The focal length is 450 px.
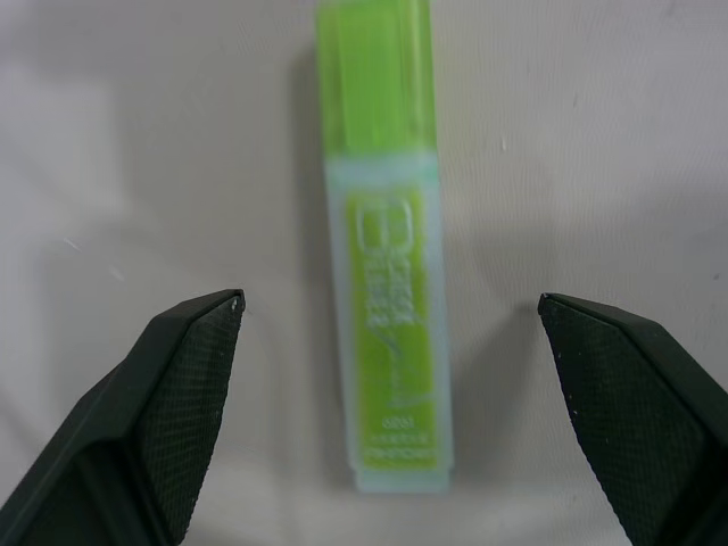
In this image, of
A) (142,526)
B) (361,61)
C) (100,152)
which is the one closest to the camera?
(142,526)

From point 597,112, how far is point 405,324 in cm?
6.2

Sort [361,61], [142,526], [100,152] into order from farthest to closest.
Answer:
[100,152] > [361,61] > [142,526]

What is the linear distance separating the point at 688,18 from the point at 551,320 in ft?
0.225

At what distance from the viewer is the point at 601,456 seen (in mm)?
78

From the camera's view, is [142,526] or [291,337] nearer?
[142,526]

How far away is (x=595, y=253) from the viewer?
100 mm

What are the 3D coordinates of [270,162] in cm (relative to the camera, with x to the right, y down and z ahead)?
(-2.2, -2.7, 10.8)

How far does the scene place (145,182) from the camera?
0.381ft

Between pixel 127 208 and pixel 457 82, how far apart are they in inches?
3.52

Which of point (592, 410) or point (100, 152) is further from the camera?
point (100, 152)

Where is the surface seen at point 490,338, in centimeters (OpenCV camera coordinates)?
(3.0, 1.5, 10.6)

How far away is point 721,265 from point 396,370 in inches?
2.94

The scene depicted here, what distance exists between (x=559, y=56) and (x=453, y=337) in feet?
0.218

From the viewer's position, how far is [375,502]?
0.113 m

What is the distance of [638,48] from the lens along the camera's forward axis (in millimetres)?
93

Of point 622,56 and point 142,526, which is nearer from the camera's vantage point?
point 142,526

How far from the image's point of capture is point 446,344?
9.4 cm

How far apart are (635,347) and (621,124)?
0.053 m

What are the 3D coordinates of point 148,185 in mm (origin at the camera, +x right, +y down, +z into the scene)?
(-56, -23, 116)

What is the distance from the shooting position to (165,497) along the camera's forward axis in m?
0.064

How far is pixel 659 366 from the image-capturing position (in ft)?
0.216

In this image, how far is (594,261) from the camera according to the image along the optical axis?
0.330 feet
